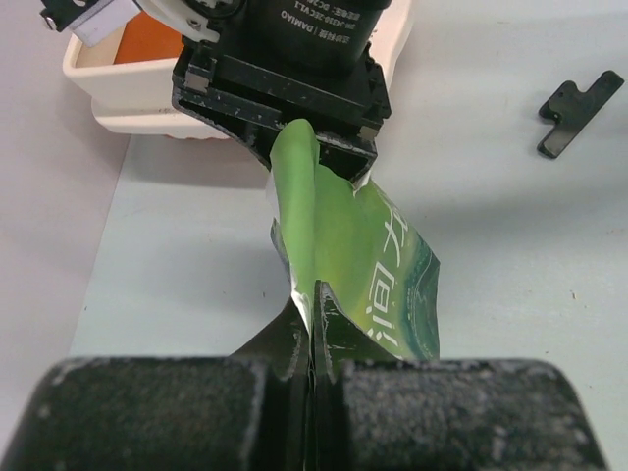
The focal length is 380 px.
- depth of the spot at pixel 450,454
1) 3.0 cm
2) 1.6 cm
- 1
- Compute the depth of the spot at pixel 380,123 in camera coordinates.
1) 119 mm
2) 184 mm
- 2
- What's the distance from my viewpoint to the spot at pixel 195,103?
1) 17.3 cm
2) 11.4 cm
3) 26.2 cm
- 1
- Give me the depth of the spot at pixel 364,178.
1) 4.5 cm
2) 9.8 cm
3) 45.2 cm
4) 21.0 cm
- 4
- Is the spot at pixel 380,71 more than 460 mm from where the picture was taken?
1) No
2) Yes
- 1
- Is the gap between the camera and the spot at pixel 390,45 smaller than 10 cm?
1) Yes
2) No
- 2
